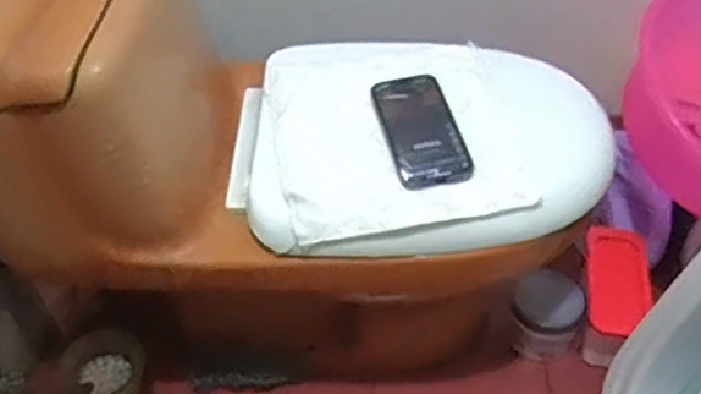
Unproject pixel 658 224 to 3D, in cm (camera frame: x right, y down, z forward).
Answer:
(43.9, 3.9, 111.4)

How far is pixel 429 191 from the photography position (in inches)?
32.12

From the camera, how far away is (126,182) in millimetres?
777

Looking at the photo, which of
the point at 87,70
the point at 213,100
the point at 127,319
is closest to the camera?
the point at 87,70

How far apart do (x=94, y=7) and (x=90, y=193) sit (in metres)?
0.179

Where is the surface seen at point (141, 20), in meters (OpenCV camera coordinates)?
(-0.211, -0.178, 0.783)

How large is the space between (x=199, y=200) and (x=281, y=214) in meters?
0.102

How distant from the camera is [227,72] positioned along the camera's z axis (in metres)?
0.989

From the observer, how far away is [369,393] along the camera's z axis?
3.511ft

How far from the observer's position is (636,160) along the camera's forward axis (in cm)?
107.2

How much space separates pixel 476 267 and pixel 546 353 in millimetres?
286

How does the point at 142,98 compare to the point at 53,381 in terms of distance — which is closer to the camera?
the point at 142,98

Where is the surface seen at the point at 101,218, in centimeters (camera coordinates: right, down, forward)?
(-25.1, 2.2, 78.3)

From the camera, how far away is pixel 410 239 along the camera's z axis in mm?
821

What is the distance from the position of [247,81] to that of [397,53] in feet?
0.649

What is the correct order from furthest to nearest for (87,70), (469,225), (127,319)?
1. (127,319)
2. (469,225)
3. (87,70)

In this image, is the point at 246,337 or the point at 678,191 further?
the point at 246,337

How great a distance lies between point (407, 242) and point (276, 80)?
0.843 feet

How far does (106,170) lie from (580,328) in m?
0.674

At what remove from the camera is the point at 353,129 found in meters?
0.873

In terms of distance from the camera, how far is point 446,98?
0.894 meters

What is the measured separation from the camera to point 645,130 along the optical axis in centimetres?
102.8
